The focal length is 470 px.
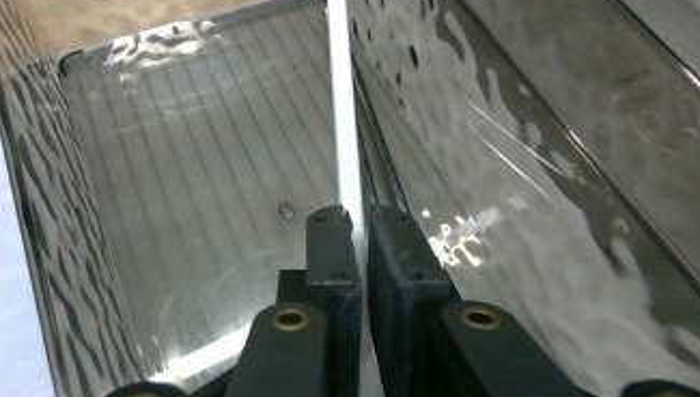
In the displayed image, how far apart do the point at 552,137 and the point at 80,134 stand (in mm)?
198

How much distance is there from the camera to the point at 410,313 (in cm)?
7.5

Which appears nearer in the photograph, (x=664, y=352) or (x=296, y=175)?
(x=664, y=352)

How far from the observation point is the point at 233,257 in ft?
0.626

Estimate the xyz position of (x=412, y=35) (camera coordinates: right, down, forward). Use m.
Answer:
(0.026, -0.069, 0.203)

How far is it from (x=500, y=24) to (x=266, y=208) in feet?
0.461

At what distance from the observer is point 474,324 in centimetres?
7.0

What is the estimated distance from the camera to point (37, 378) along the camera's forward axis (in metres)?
0.162

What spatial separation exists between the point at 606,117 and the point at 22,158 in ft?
0.674

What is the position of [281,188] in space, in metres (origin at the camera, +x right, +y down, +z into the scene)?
(-0.031, -0.004, 0.208)

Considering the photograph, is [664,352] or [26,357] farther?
[26,357]

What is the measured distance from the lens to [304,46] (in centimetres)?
24.8

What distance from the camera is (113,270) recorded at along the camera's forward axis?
0.182 metres

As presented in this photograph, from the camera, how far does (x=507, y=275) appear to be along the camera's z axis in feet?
0.657

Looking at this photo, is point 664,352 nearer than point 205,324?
Yes

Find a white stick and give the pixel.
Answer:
(343, 115)

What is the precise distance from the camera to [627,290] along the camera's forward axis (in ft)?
0.471

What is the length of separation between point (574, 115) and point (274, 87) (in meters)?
0.137
